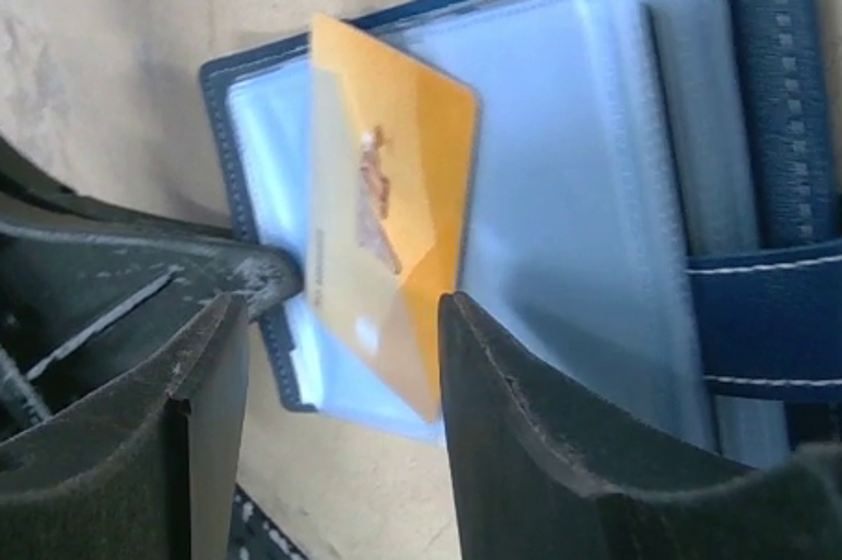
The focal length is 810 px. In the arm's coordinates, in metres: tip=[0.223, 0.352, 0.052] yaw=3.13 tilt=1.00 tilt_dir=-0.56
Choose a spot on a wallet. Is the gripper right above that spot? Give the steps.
Wallet: pixel (677, 260)
Where the gripper would land: (440, 270)
Offset right in the picture ≈ 0.050 m
Offset up in the picture ≈ 0.024 m
Picture right, in the arm's axes = (cos(yaw), sin(yaw)) = (cos(3.13), sin(3.13)) = (-1.000, 0.012)
Picture up, in the arm's axes = (-sin(yaw), cos(yaw)) = (-0.012, -1.000)
Move = offset right × picture right + offset up × picture up = 0.050 × (-1.000, 0.012) + 0.024 × (-0.012, -1.000) = (-0.050, -0.023) m
Target = tip + move = (0.223, 0.352) + (-0.050, -0.023) = (0.173, 0.329) m
Distance to move = √((-0.050)² + (-0.023)²) = 0.055 m
Lined up (within 0.02 m)? 0.055 ≥ 0.02, so no
